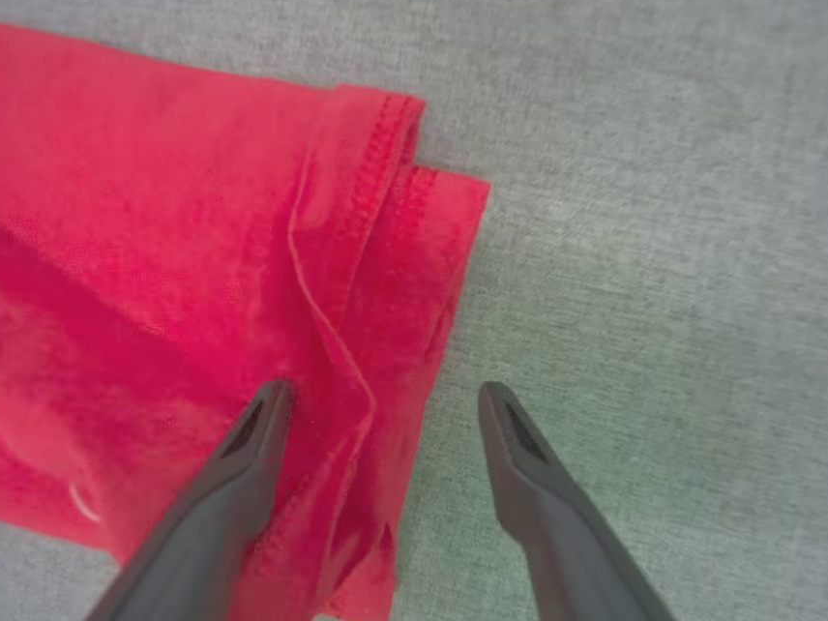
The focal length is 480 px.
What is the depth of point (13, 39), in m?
0.131
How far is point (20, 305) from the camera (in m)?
0.122
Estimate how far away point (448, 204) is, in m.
0.113
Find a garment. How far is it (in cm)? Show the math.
Position in the image: (92, 232)
Edge pixels: (46, 533), (129, 54)
Apparent size = √((129 − 46)² + (533 − 54)²) = 486 px
Actual size ≈ 13.6 cm
Distance from the camera = focal length × actual size ÷ apparent size = 480 × 13.6 ÷ 486 = 13.4 cm
